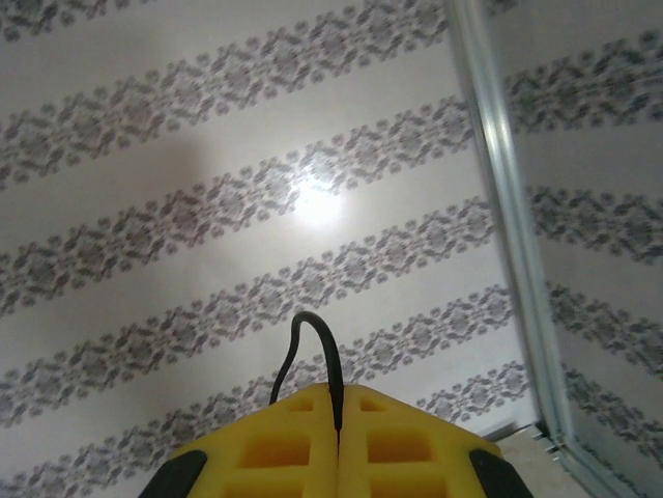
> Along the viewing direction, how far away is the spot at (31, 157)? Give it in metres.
About 0.452 metres.
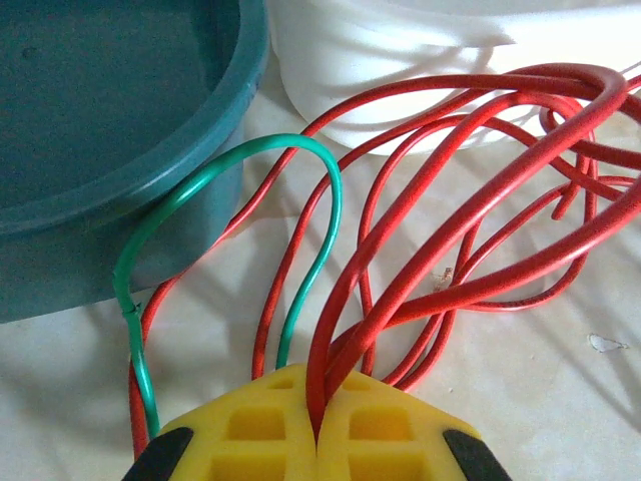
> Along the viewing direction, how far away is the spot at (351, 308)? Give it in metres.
About 0.124 metres.
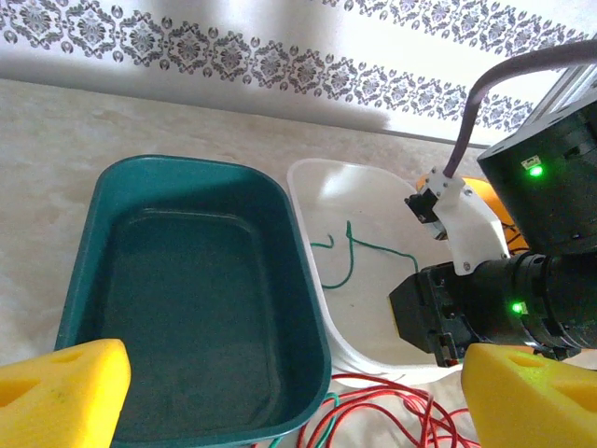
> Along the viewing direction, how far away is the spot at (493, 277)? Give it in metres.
About 0.222 metres.
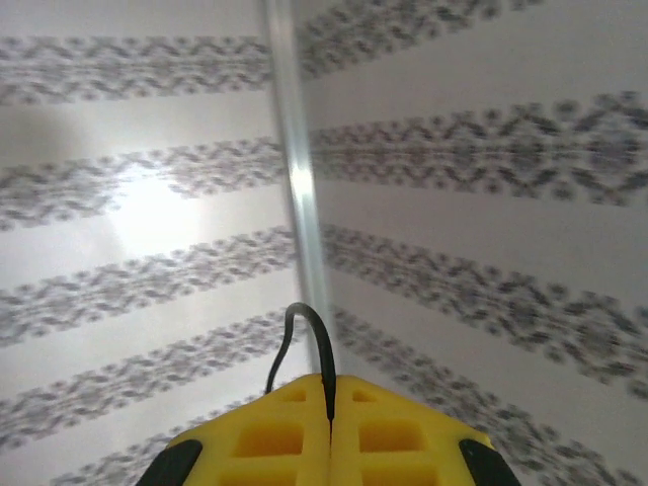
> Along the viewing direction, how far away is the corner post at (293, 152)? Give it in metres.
About 0.575 metres.
